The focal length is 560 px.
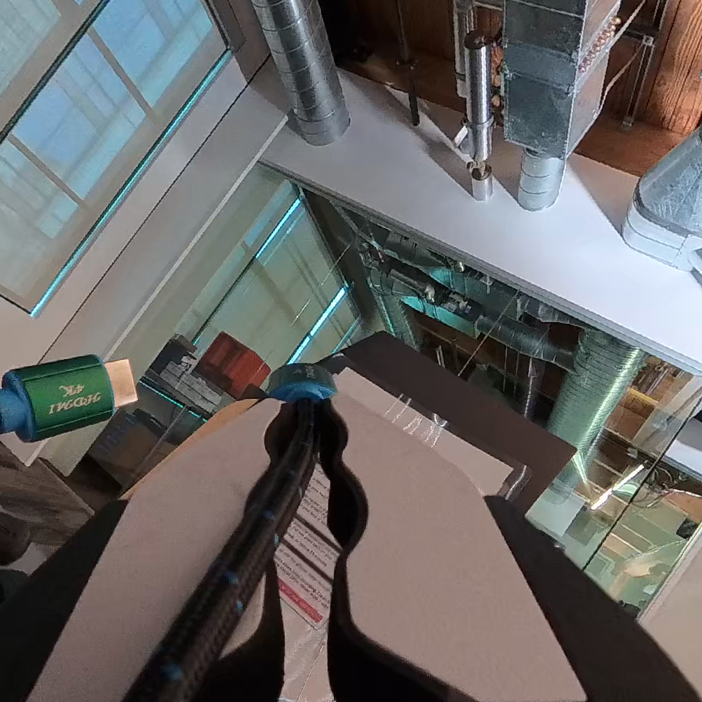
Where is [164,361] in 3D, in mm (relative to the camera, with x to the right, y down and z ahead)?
(-1316, 104, 3871)

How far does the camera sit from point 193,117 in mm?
3687

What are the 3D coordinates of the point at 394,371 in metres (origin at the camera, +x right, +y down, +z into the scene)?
(0.049, 0.032, 0.690)

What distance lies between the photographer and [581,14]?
2.124m

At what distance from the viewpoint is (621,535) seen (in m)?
4.216

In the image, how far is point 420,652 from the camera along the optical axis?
66 mm

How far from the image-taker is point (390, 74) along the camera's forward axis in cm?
382.8

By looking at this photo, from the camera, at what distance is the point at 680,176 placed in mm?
2530

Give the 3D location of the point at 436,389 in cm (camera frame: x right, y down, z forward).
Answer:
(9.7, 5.2, 67.0)

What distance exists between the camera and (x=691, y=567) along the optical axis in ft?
11.426

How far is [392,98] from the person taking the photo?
3.754 metres

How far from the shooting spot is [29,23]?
278.7cm
